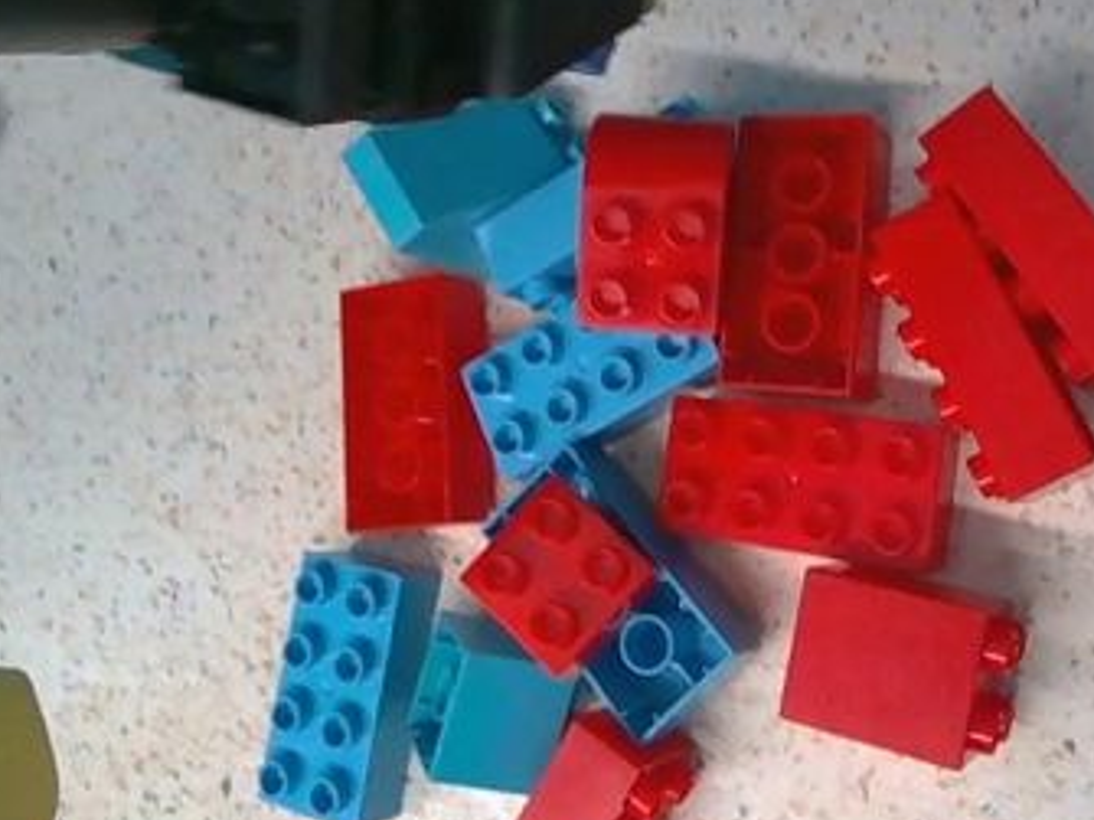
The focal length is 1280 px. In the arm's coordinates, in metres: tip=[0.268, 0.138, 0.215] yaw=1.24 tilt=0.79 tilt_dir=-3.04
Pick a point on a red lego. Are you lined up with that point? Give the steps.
Red lego: pixel (902, 664)
Spot straight below the gripper: (1042, 618)
Gap right in the picture ≈ -0.024 m
Gap up in the picture ≈ -0.007 m
Picture right, in the arm's axes = (cos(yaw), sin(yaw)) = (cos(1.24), sin(1.24)) = (0.325, 0.946)
Picture up, in the arm's axes = (-sin(yaw), cos(yaw)) = (-0.946, 0.325)
Move = gap right · picture right + gap up · picture up = -0.024 · (0.325, 0.946) + (-0.007) · (-0.946, 0.325) = (-0.001, -0.025) m
New position = tip + move = (0.268, 0.138) + (-0.001, -0.025) = (0.267, 0.113) m
Length of the move = √((-0.001)² + (-0.025)²) = 0.025 m
Lined up (within 0.02 m)? 0.025 ≥ 0.02, so no
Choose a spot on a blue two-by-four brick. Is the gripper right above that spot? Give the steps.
Blue two-by-four brick: pixel (360, 615)
Spot straight below the gripper: (1042, 618)
Gap right in the picture ≈ -0.162 m
Gap up in the picture ≈ 0.000 m
Picture right, in the arm's axes = (cos(yaw), sin(yaw)) = (cos(1.24), sin(1.24)) = (0.325, 0.946)
Picture up, in the arm's axes = (-sin(yaw), cos(yaw)) = (-0.946, 0.325)
Move = gap right · picture right + gap up · picture up = -0.162 · (0.325, 0.946) + 0.000 · (-0.946, 0.325) = (-0.053, -0.153) m
New position = tip + move = (0.268, 0.138) + (-0.053, -0.153) = (0.215, -0.015) m
Length of the move = √((-0.053)² + (-0.153)²) = 0.162 m
Lined up (within 0.02 m)? 0.162 ≥ 0.02, so no
